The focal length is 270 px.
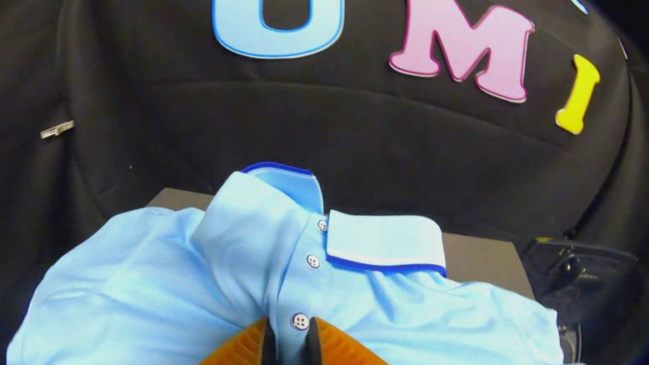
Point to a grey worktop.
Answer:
(487, 258)

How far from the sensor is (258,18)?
1.621 ft

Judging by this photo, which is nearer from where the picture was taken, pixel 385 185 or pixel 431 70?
pixel 431 70

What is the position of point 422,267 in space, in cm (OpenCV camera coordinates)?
(6.8, 6.3, 16.5)

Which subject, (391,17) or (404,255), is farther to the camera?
(391,17)

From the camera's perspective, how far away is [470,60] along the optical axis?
1.721ft

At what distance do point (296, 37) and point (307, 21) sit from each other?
53 mm

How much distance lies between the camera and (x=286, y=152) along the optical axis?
69.0 centimetres

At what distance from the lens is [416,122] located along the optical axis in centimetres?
63.1

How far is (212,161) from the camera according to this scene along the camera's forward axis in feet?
2.329

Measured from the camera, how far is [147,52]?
51.9 centimetres

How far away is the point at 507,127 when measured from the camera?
60.9 cm

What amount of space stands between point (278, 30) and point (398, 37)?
27.2 centimetres

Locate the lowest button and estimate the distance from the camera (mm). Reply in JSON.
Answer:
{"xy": [300, 321], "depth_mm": 120}

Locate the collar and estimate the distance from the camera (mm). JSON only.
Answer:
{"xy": [385, 242], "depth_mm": 180}

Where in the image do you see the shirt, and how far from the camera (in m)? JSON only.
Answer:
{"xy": [146, 304], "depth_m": 0.120}

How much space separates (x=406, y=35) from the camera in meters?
0.511

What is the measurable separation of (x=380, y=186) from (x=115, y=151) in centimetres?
84.5

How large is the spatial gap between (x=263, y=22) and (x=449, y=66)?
445 mm

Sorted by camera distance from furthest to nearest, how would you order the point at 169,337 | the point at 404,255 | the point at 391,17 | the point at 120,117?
the point at 120,117, the point at 391,17, the point at 404,255, the point at 169,337

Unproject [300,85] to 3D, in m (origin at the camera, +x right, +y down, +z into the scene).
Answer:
(-0.051, -0.263, 0.592)
